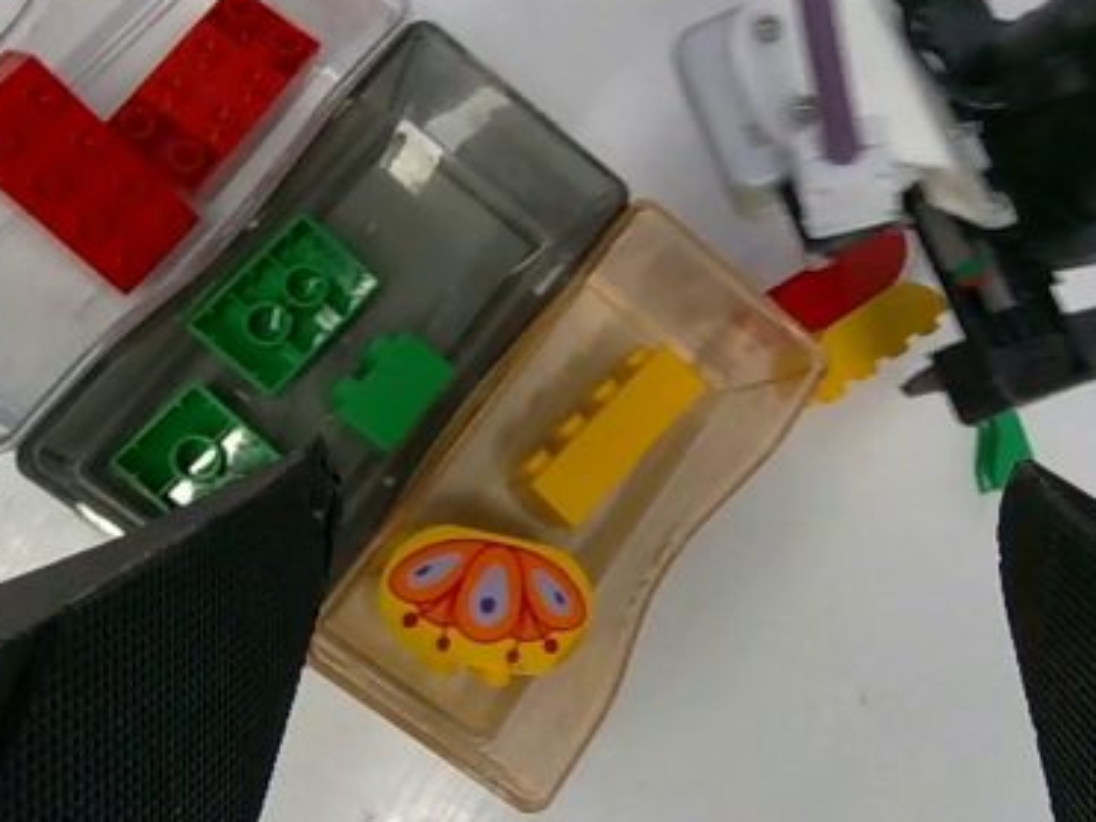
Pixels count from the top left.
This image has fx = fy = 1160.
(1) Reply with right or left: which side of the amber tray near column 652, row 481 is the smoky grey tray near column 481, row 175 on in the image?
Solution: left
(2) Tell me whether the smoky grey tray near column 481, row 175 needs to go down or up in the image to reach the amber tray near column 652, row 481.
Solution: down
(3) Is the yellow brick near column 608, row 428 too wide to fit between the fingers when they open to 2 inches?
Solution: No
(4) To get the yellow brick near column 608, row 428 to the smoky grey tray near column 481, row 175, which way does it have to go in the frame: down or up?
Solution: up
